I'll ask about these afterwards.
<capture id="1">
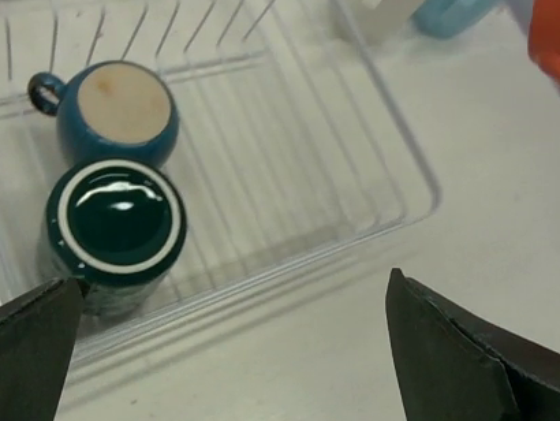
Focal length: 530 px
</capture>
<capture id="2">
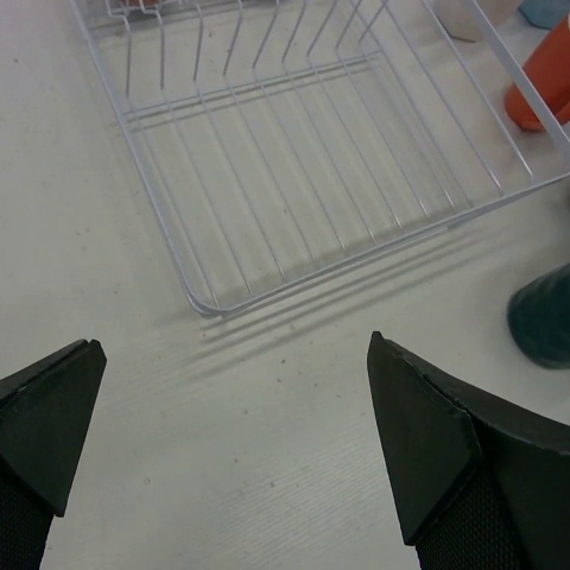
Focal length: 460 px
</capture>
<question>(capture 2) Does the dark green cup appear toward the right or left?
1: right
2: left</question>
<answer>1</answer>
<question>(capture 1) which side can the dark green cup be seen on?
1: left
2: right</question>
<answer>1</answer>
